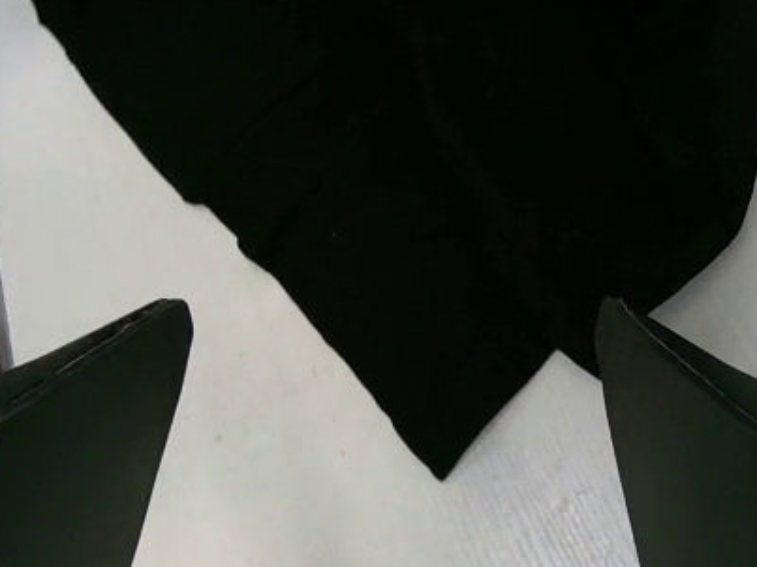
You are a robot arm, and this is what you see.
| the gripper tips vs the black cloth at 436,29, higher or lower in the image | lower |
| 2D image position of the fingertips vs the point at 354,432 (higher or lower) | higher |
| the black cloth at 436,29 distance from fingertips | 0.19 m |
